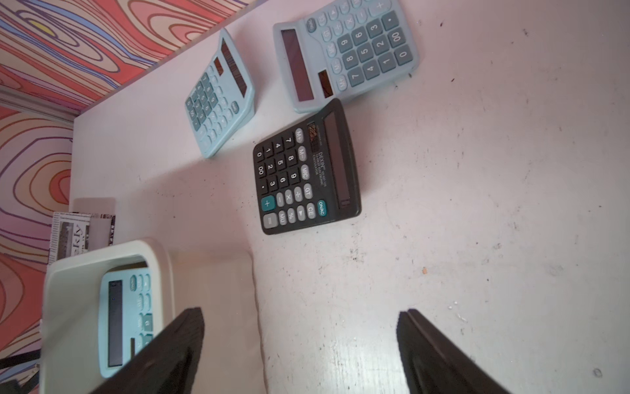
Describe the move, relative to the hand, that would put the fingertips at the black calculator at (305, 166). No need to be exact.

In gripper coordinates, the offset from the fingertips to the black calculator at (305, 166) is 0.00 metres left, 0.00 metres up and 0.18 metres forward.

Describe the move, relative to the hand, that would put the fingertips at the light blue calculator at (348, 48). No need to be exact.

In gripper coordinates, the offset from the fingertips to the light blue calculator at (348, 48) is 0.05 metres right, 0.12 metres up and 0.24 metres forward.

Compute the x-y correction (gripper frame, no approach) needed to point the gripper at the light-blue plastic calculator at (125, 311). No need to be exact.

The sideways and vertical offset from the gripper's axis to the light-blue plastic calculator at (125, 311) is 0.23 metres left and 0.16 metres down.

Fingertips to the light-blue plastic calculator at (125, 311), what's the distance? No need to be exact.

The Euclidean distance from the gripper fingertips to the light-blue plastic calculator at (125, 311) is 0.31 metres.

